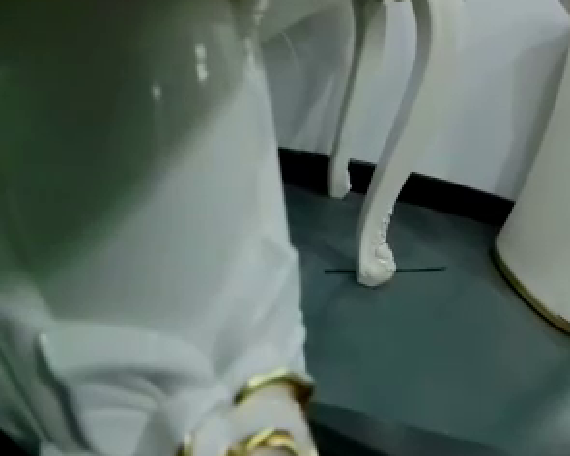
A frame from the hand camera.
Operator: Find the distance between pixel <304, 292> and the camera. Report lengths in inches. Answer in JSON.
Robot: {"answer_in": 22.7}
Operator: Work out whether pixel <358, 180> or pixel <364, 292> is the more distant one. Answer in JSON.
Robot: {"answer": "pixel <358, 180>"}
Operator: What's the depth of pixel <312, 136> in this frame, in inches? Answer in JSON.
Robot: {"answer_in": 36.6}
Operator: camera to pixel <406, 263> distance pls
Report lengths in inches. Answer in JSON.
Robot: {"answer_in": 29.2}
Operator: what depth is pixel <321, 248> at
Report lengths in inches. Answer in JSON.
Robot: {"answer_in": 28.1}
